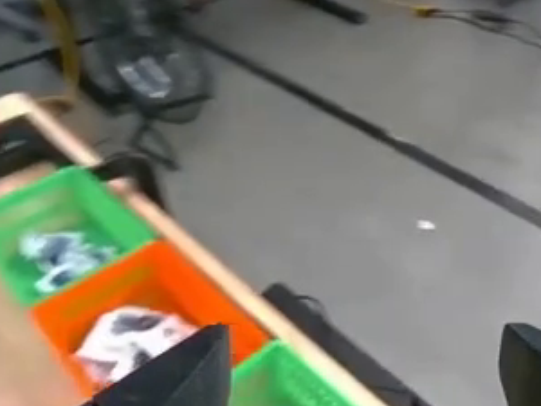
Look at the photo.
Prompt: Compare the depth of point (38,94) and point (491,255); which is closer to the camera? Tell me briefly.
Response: Point (491,255) is nearer the lens.

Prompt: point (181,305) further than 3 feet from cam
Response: No

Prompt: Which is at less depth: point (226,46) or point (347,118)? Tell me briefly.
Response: Going with point (347,118).

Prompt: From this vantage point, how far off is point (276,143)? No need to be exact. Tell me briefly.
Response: Around 7 feet.

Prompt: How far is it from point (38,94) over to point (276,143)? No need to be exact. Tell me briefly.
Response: Close to 4 feet.

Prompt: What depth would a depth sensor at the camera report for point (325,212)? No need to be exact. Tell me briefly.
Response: I'd estimate 6 feet.

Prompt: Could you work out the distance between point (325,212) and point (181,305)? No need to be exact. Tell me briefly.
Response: They're about 5 feet apart.

